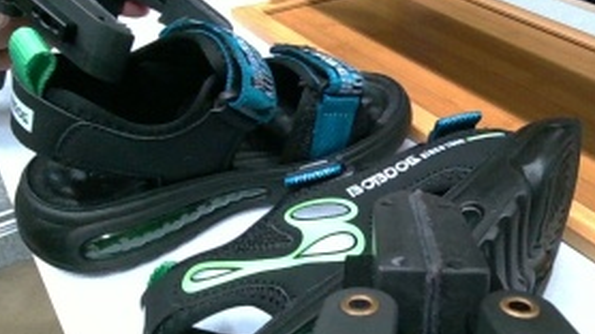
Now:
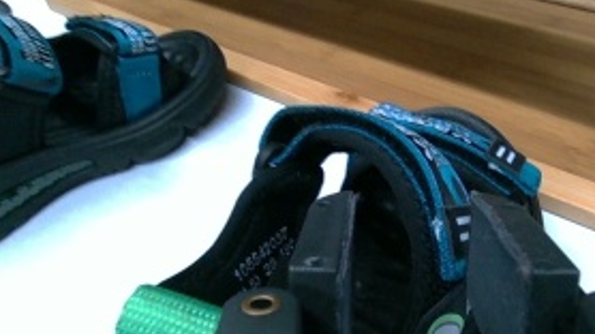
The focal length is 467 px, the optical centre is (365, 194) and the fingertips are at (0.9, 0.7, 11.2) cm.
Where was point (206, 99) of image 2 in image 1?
[386, 149]
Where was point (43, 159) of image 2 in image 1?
[229, 181]
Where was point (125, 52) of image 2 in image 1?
[332, 91]
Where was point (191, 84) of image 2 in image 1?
[377, 132]
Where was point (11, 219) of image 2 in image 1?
[184, 233]
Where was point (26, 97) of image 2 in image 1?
[239, 121]
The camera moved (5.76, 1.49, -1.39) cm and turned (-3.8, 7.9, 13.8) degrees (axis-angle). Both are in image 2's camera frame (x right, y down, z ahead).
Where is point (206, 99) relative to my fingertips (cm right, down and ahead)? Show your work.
Match in image 1: (386, 149)
Lens distortion: small
Without the rotation = (386, 149) rotated by (3.8, -7.9, -13.8) degrees = (307, 121)
Disparity in x = 307 - 206 = 101 px
Pixels from centre = 307 - 365 = -58 px
Depth = (focal length × move right - pixels from centre × move ahead) / disparity = (467 × 5.76 - (-58) × (-1.39)) / 101 = (2689.92 - 80.62) / 101 = 2609.3 / 101 = 25.8 cm
Right of the camera = (x - centre x) × depth / focal length = (206 - 365) × 25.8 / 467 = -8.8 cm
Down from the camera = (y - centre y) × depth / focal length = (99 - 194) × 25.8 / 467 = -5.2 cm
From the fingertips = (right, down, depth) - fingertips = (-8.8, -5.2, 25.8) - (0.9, 0.7, 11.2) = (-9.7, -5.9, 14.6) cm
Between the fingers? no
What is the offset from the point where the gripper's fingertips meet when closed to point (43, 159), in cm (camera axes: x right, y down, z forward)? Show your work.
Match in image 1: (229, 181)
Lens distortion: small
Without the rotation = (229, 181) rotated by (3.8, -7.9, -13.8) degrees = (153, 191)
Disparity in x = 153 - 43 = 110 px
Pixels from centre = 153 - 365 = -212 px
Depth = (focal length × move right - pixels from centre × move ahead) / disparity = (467 × 5.76 - (-212) × (-1.39)) / 110 = (2689.92 - 294.68) / 110 = 2395.24 / 110 = 21.8 cm
Right of the camera ≈ -15.2 cm
Down from the camera ≈ -1.7 cm
From the fingertips = (right, down, depth) - fingertips = (-15.2, -1.7, 21.8) - (0.9, 0.7, 11.2) = (-16.1, -2.4, 10.6) cm
Between the fingers? no
